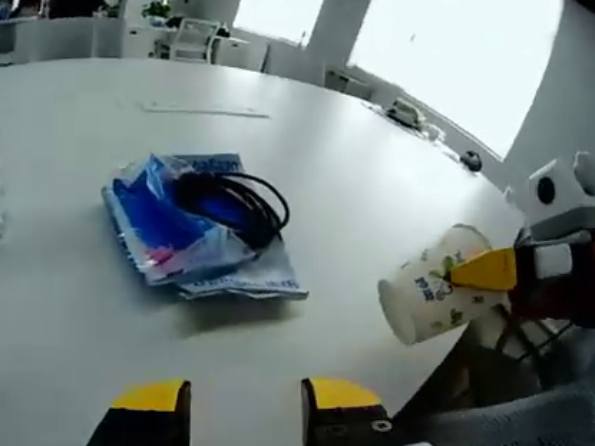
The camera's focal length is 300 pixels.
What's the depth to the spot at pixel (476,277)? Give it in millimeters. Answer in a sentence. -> The spot at pixel (476,277) sits 169 millimeters from the camera.
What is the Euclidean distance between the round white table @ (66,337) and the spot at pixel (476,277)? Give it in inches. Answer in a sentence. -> distance from the round white table @ (66,337) to the spot at pixel (476,277) is roughly 10.6 inches
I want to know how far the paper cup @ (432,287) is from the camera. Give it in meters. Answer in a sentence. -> In this image, the depth of the paper cup @ (432,287) is roughly 0.183 meters.
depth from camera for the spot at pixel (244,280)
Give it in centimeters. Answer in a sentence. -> From the lens, the spot at pixel (244,280) is about 23.2 centimeters away.
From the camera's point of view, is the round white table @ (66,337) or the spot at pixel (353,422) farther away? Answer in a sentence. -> Between the spot at pixel (353,422) and the round white table @ (66,337), the object deeper in the scene is the round white table @ (66,337).
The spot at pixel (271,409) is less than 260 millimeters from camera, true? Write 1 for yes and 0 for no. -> 1
